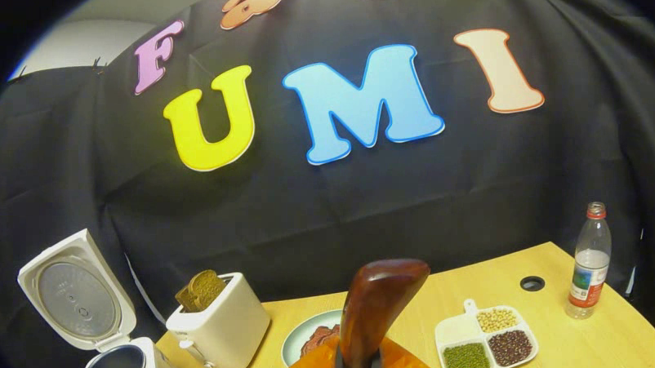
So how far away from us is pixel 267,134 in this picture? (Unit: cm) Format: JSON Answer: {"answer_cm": 65.1}
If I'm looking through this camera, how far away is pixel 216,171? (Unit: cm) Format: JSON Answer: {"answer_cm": 67.8}
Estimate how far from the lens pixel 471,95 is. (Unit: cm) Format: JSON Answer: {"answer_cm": 54.2}
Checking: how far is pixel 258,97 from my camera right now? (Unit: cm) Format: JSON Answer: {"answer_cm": 64.7}
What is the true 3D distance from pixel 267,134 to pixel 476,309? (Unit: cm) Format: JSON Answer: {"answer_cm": 64.5}
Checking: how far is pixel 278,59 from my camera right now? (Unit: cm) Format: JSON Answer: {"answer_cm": 63.2}
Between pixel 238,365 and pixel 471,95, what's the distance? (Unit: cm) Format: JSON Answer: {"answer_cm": 85.1}
